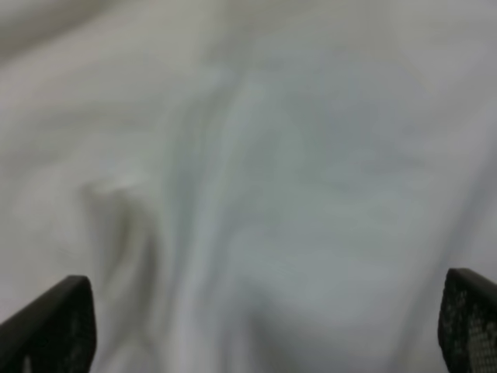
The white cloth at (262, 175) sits 81 mm from the gripper's fingertips.
